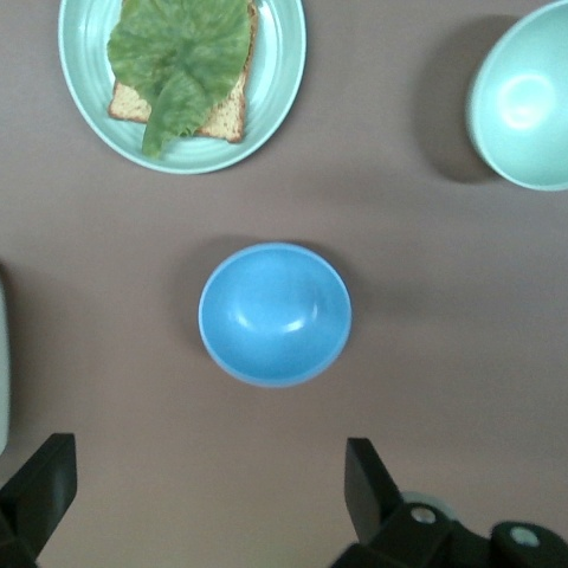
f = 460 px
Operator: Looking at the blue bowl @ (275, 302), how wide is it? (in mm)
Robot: 139 mm
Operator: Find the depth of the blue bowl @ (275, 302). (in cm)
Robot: 44.9 cm
